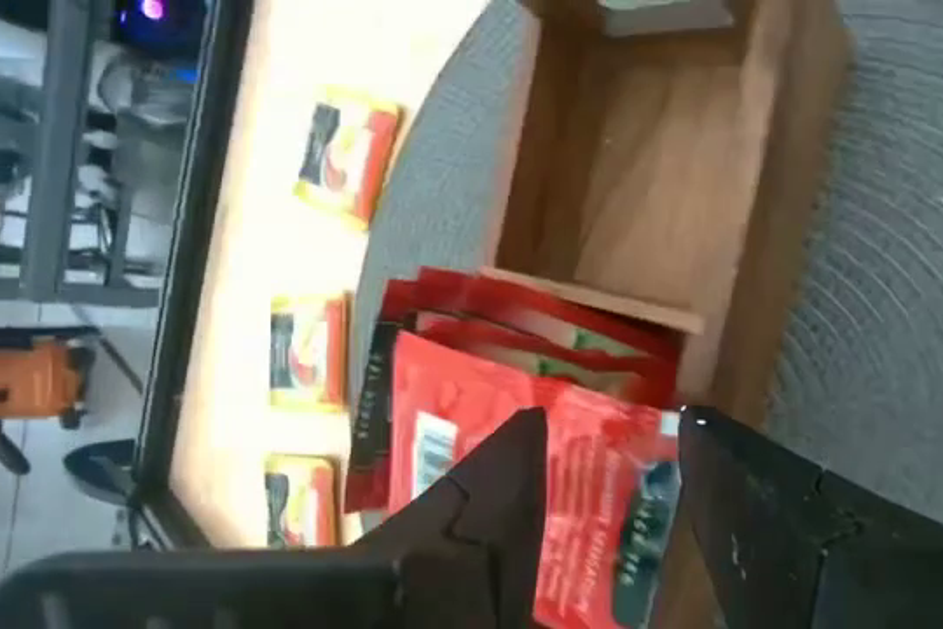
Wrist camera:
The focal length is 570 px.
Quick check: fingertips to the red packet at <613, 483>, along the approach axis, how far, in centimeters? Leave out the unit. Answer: 0.9
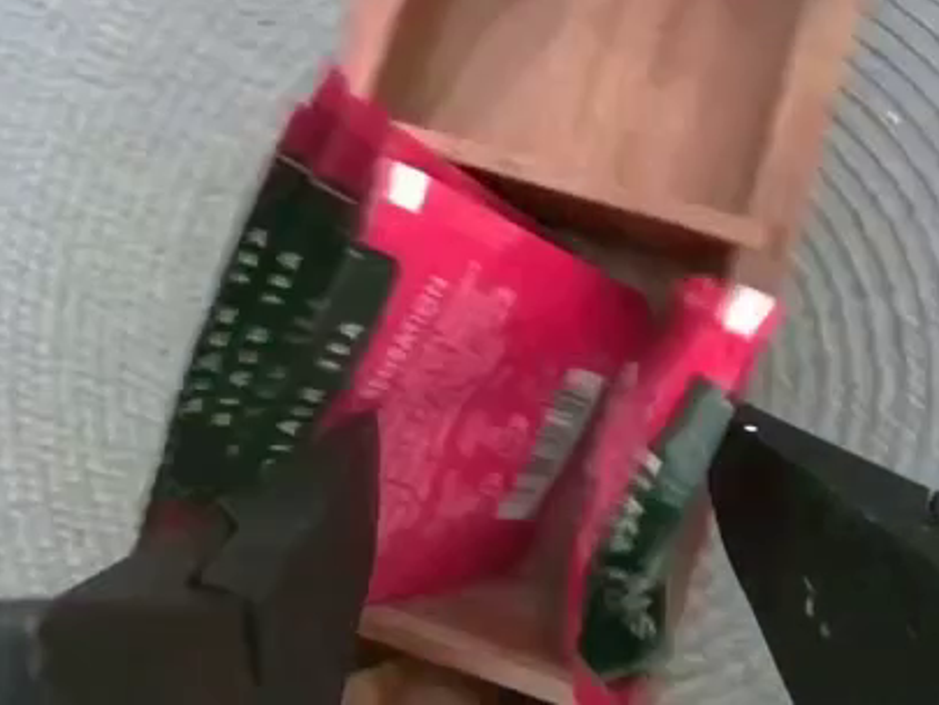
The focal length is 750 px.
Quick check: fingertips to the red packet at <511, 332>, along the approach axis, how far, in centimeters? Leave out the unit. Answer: 0.8
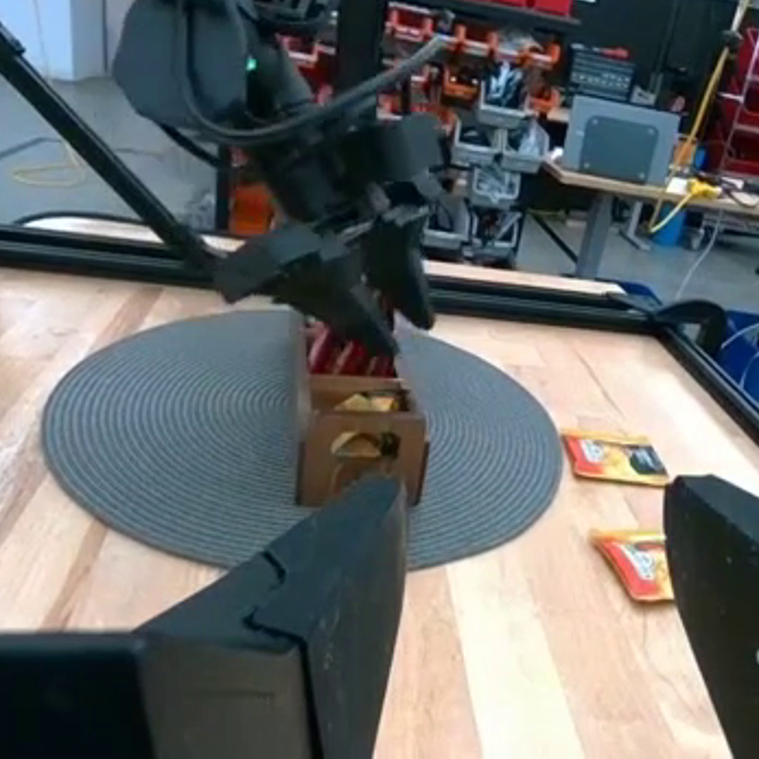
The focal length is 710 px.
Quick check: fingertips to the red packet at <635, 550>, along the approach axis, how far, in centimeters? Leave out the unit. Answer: 28.0
